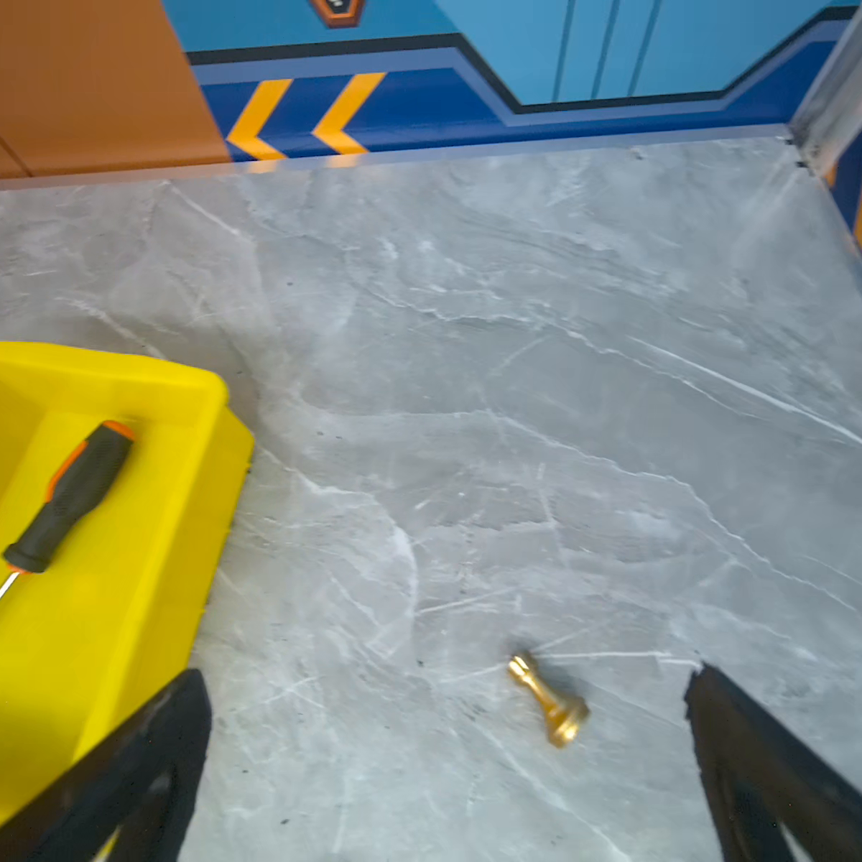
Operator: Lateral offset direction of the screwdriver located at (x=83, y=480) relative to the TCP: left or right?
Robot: Left.
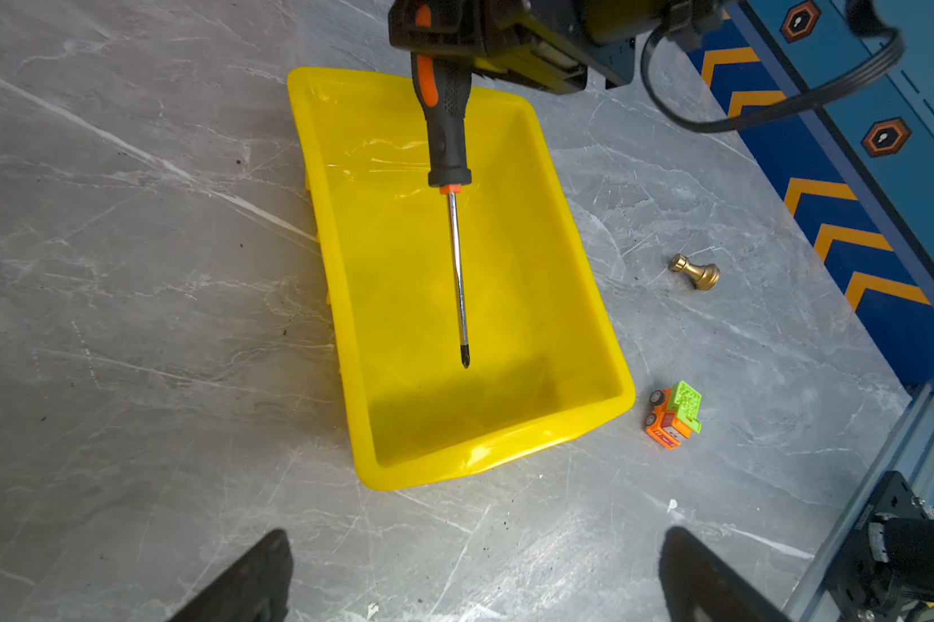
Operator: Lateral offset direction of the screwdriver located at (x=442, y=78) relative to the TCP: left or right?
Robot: Left.
